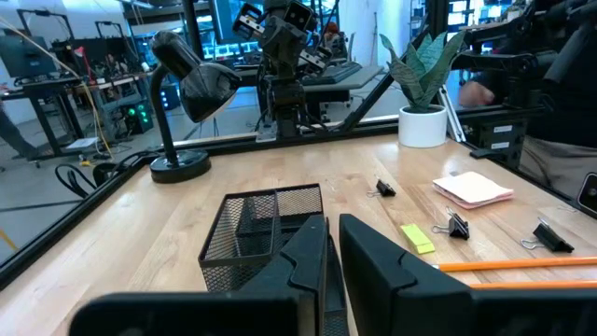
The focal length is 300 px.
- The gripper should point straight at the orange pencil seen at (575, 260). How far must it move in each in-plane direction? No need to be exact.
- 27cm right; 13cm down
- The gripper should point straight at the binder clip seen at (550, 241). How far must it move in each in-plane direction? No need to be exact.
- 26cm right; 13cm down
- The gripper should point straight at the yellow-green eraser. How far must it move in each in-plane direction? No need to be exact.
- 13cm right; 14cm down
